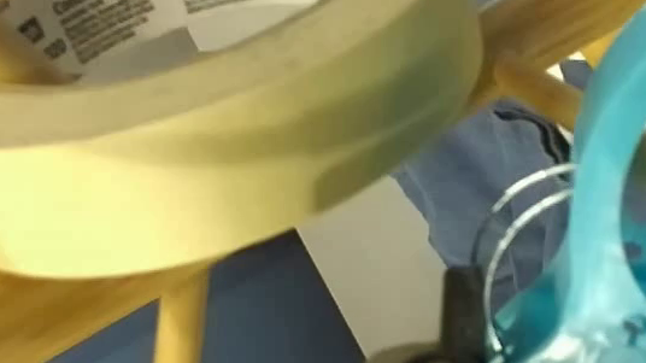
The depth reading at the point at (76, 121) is 5.1 in.
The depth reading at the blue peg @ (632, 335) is 5.7 in.
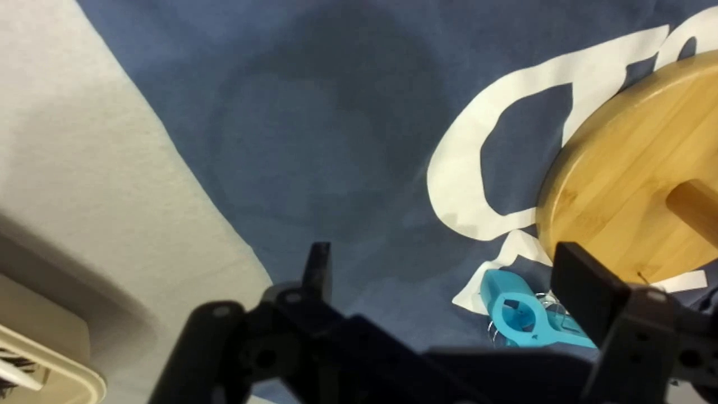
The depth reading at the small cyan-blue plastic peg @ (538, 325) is 11.5 in.
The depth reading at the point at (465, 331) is 12.9 in.
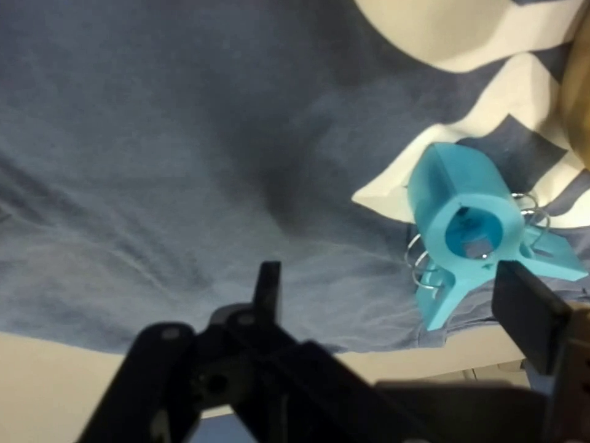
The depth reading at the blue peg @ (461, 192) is 5.5 in.
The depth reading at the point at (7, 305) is 7.6 in.
